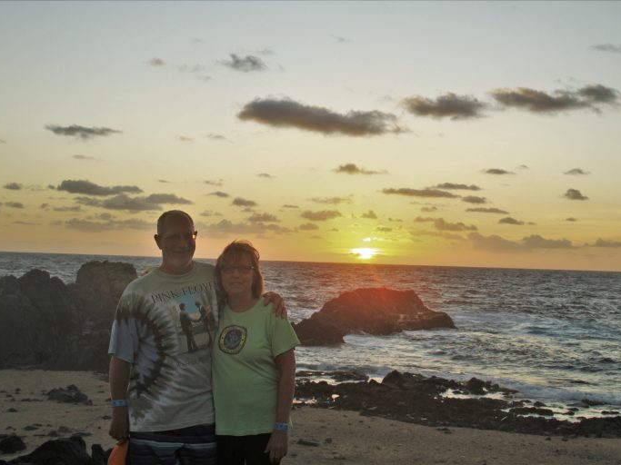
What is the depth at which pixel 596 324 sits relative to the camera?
145ft

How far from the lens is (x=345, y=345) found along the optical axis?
29.7 metres

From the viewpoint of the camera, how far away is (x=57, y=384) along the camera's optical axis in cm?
1683

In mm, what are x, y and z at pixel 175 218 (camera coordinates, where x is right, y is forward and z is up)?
(-1040, 4936, 108)

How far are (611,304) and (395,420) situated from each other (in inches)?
2303

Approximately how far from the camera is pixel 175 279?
15.9 ft

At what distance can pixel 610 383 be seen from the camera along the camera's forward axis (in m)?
21.8

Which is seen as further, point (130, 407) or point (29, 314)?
point (29, 314)

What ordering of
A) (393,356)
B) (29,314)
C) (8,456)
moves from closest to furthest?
(8,456) → (29,314) → (393,356)

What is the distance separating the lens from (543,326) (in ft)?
137

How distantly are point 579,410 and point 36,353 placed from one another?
16.1 m

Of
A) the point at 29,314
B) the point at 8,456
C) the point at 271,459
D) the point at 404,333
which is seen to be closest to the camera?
the point at 271,459

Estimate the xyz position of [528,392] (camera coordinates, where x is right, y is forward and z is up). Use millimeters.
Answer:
(6584, 19376, -4844)

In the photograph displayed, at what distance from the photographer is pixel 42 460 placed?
25.3 feet

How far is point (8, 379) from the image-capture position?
17.4 meters

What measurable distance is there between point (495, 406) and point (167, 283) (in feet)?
45.4

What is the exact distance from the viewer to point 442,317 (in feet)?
128

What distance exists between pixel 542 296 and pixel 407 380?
6334 cm

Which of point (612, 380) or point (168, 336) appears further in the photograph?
point (612, 380)

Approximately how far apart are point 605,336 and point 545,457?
28105 millimetres

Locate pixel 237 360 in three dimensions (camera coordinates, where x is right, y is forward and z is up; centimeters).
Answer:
(-53, 472, -94)

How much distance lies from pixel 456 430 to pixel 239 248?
10.6 metres

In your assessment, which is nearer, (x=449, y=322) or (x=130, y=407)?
(x=130, y=407)
